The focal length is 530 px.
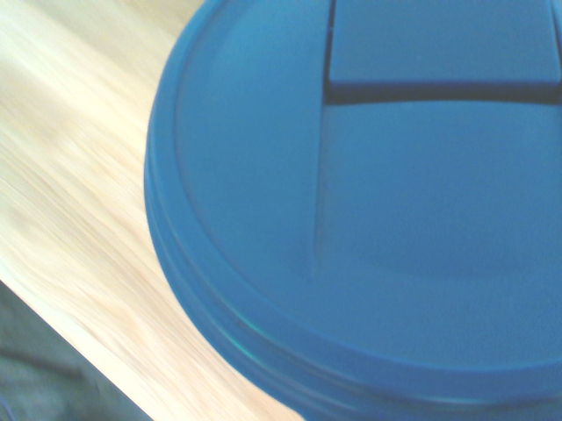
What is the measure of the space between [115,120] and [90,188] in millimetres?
63

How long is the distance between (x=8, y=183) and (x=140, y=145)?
0.374ft

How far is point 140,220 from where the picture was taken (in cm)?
43.3

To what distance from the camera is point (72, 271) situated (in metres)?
0.425

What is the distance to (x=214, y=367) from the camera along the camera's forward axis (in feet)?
1.294

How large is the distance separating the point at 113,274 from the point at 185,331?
0.074 metres

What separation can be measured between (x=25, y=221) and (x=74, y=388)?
0.850 meters

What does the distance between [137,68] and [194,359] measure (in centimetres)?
25.4

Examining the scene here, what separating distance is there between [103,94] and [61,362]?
89.9 cm

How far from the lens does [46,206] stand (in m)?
0.443

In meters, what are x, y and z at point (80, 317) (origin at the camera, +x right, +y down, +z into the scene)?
(-0.156, 0.086, 0.414)

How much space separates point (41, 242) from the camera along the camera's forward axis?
434 mm

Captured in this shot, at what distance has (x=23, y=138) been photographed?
0.463 meters

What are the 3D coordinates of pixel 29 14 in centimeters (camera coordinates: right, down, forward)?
(-23.7, -18.0, 50.3)

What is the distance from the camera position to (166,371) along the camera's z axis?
397 mm

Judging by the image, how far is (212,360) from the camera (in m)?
0.396

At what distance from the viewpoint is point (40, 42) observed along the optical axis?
48.6 cm

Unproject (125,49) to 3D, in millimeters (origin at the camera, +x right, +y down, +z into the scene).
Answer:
(-140, -139, 477)
